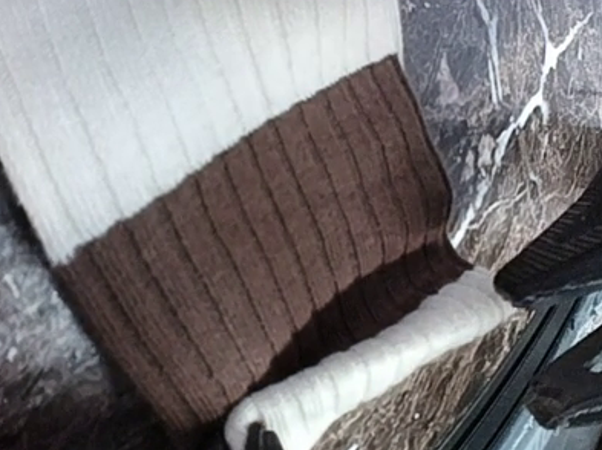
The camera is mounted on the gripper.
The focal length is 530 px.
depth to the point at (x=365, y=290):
114 mm.
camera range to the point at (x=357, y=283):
113 mm.
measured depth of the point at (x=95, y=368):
81 mm.
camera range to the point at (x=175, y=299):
84 mm.
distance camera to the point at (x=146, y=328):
82 mm.
